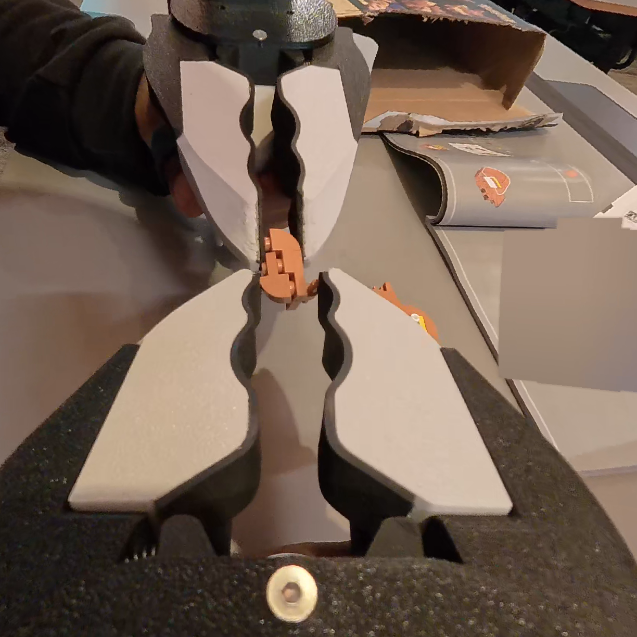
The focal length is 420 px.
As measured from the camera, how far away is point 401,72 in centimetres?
51.6

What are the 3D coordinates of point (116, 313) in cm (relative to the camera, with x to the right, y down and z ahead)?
(-11.1, -0.4, 22.1)

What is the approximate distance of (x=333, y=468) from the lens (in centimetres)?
7.3

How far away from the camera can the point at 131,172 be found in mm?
269

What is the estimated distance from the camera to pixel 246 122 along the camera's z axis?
16.1cm

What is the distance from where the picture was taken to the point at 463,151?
38.1 centimetres

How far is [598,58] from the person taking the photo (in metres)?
2.29

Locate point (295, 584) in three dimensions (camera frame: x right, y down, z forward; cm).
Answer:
(-0.3, 3.3, 5.3)

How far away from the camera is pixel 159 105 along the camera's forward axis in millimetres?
150

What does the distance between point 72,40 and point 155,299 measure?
176mm

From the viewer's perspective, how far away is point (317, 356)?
23.2cm

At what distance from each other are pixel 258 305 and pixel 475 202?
241 millimetres

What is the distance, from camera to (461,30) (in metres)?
0.57

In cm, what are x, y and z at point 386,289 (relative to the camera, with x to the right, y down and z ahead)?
(3.9, -1.8, 25.2)

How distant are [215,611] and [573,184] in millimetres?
374
